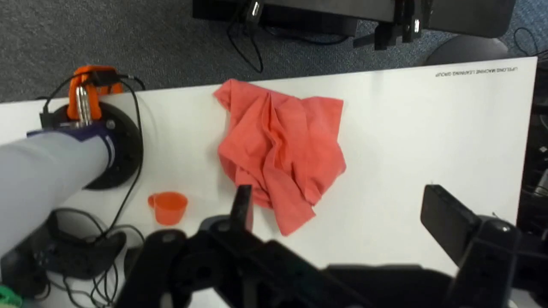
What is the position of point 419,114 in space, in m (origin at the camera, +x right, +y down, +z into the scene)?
(0.274, -0.075, 0.594)

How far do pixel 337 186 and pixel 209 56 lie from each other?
0.91 m

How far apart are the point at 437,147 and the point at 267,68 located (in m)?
0.87

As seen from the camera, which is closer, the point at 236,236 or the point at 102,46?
the point at 236,236

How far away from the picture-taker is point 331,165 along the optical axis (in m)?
0.53

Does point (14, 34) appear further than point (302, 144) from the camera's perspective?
Yes

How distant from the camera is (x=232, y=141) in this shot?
50.1 centimetres

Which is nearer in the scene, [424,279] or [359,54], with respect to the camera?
[424,279]

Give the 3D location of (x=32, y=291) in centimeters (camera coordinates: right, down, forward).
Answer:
(-45.4, 25.8, 58.7)

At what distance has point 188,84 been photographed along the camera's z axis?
130.8cm

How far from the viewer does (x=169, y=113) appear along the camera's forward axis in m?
0.55

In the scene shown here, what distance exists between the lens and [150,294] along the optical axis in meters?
0.08

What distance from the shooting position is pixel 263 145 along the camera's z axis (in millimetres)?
500

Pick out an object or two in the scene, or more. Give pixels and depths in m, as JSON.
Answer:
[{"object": "orange-red cup", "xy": [170, 208], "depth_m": 0.565}, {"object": "coral-red shirt", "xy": [286, 141], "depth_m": 0.487}]

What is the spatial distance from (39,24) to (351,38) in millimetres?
1223

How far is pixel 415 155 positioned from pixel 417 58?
939 millimetres

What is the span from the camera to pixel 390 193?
2.076 ft

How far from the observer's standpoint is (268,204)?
0.56 metres
